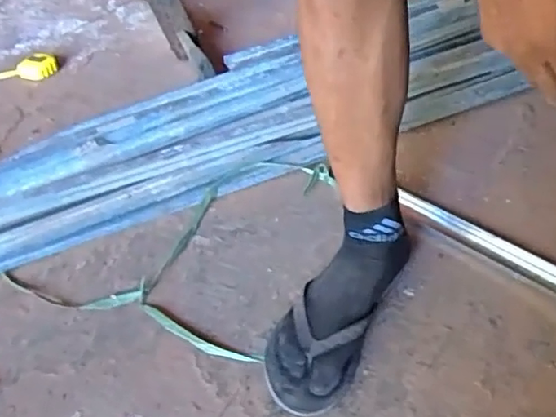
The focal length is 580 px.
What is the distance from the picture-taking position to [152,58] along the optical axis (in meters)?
1.15

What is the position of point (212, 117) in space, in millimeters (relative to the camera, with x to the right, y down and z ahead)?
(-102, -142, 890)

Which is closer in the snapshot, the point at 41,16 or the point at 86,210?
the point at 86,210

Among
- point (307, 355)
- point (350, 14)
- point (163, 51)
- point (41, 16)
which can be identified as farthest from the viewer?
point (41, 16)

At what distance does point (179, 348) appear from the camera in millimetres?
672

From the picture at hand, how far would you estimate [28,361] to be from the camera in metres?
0.68

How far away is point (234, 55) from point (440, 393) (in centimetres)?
69.3

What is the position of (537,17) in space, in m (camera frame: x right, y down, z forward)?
(0.152, -0.112, 0.336)

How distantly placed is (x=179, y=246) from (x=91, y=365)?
191 millimetres

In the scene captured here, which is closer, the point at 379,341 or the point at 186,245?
the point at 379,341

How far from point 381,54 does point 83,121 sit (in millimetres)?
660

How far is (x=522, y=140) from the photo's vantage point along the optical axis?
0.90 m

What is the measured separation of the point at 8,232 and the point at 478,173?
67.2cm

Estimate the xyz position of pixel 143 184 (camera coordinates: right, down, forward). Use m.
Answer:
(-0.198, -0.035, 0.845)

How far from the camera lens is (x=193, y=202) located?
0.84m

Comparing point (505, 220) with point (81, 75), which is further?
point (81, 75)

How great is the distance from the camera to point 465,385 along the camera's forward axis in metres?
0.63

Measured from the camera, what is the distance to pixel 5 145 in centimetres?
96.3

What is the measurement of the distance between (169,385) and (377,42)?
0.42 metres

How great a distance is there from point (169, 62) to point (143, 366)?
664 mm

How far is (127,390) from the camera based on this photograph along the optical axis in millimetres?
642

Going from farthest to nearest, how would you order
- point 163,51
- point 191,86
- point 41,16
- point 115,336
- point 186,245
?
point 41,16 → point 163,51 → point 191,86 → point 186,245 → point 115,336

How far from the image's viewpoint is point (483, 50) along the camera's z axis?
3.190ft
